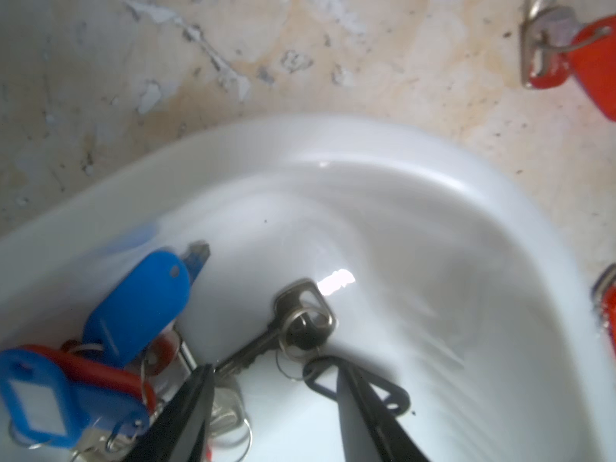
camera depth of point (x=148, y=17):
0.08 metres.
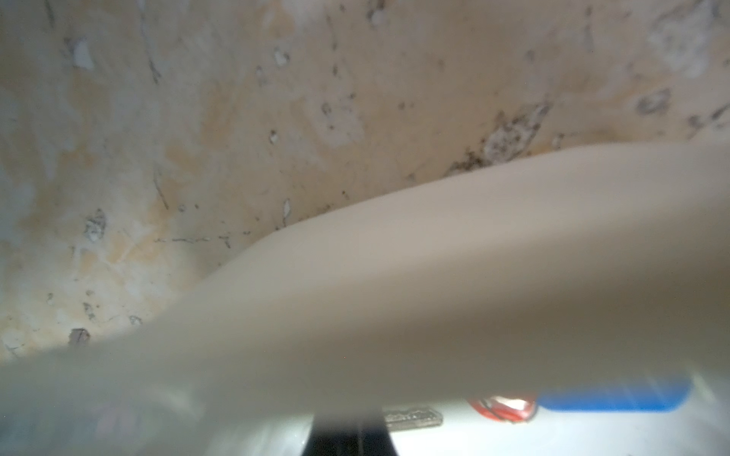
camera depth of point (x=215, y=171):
0.08 metres.
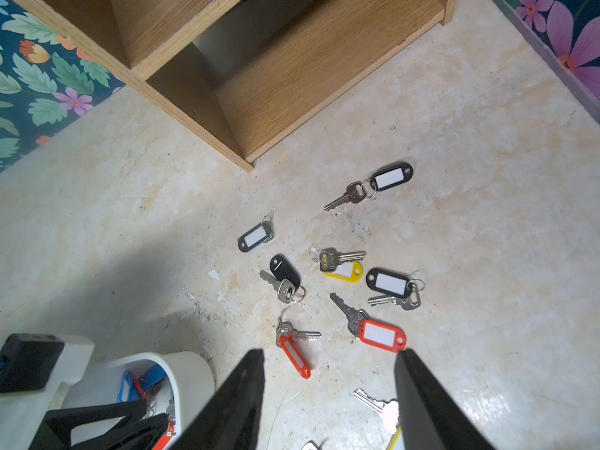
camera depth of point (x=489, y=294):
0.23 metres.
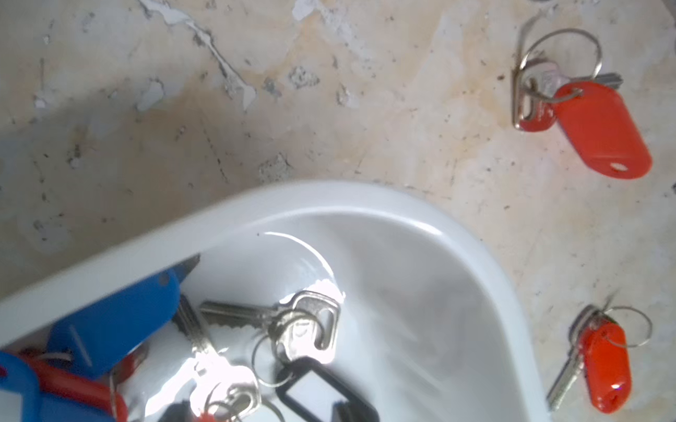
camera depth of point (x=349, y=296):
0.14 metres.
